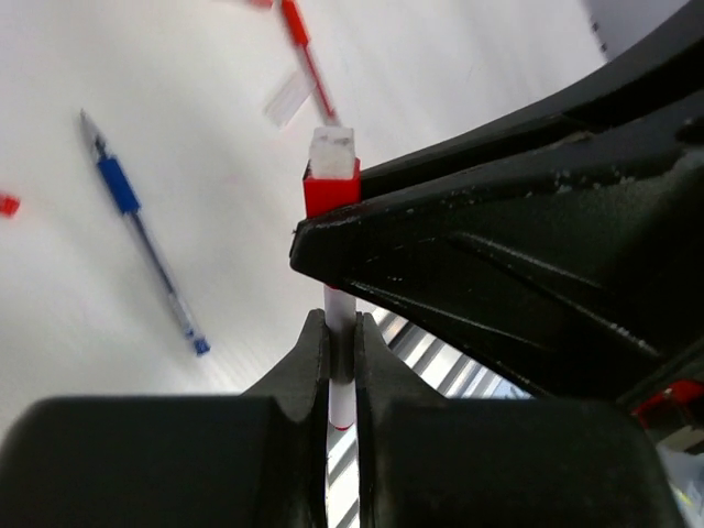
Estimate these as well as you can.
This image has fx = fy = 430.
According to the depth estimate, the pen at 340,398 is 13.3 centimetres from the camera.
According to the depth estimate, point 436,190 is 8.6 centimetres from the camera.
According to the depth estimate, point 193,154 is 24.5 centimetres from the camera.
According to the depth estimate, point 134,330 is 22.1 centimetres from the camera.
